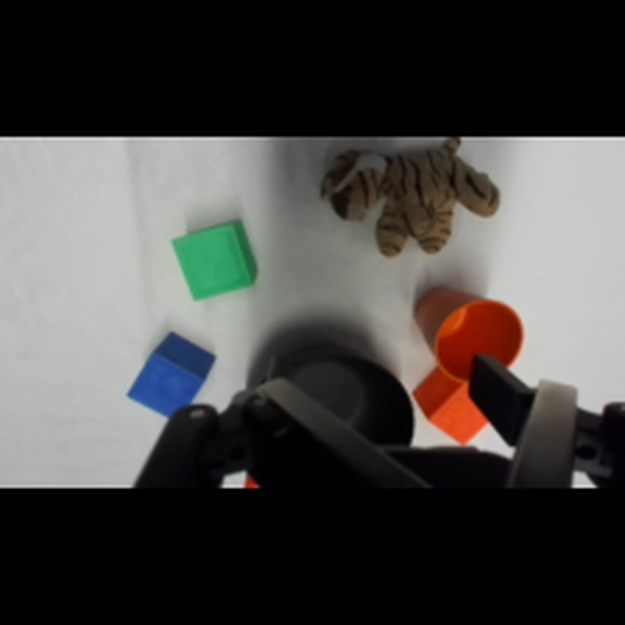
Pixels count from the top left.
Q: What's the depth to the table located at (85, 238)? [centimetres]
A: Close to 32.9 centimetres.
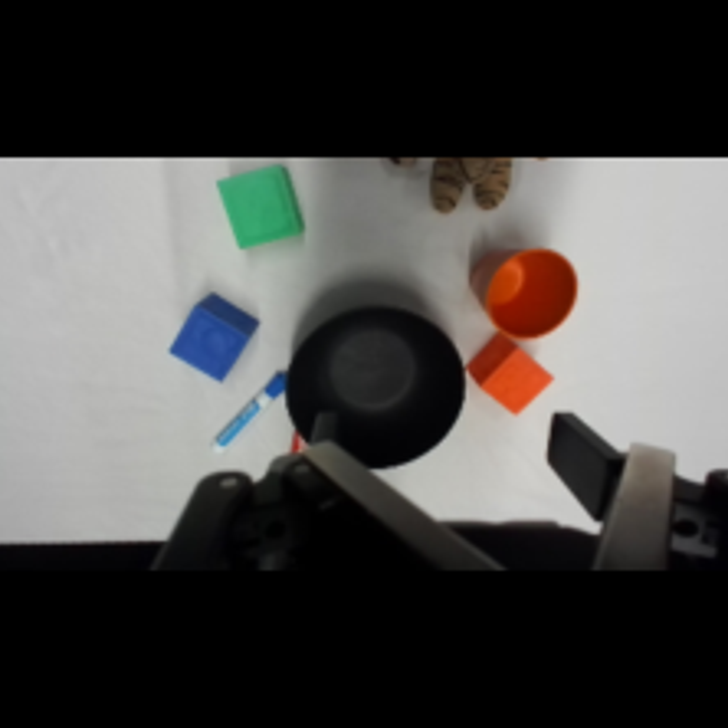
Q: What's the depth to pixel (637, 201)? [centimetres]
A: Close to 39.7 centimetres.
